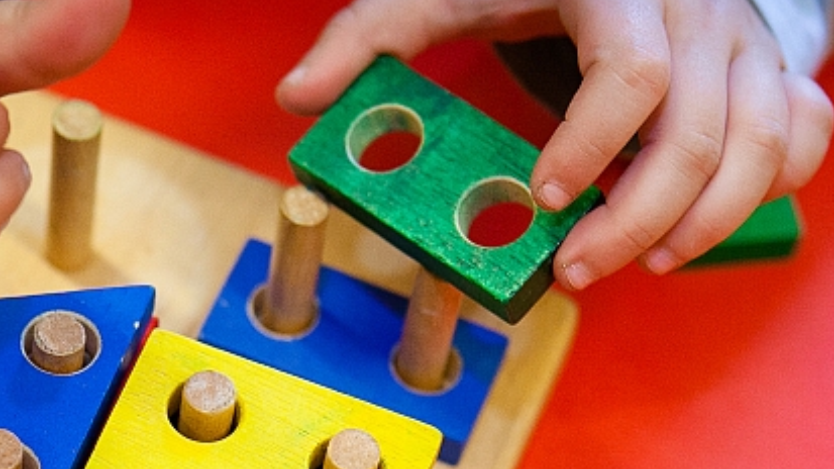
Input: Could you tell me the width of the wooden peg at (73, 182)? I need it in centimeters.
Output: 1.0 cm
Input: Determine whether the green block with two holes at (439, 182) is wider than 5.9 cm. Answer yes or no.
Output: No
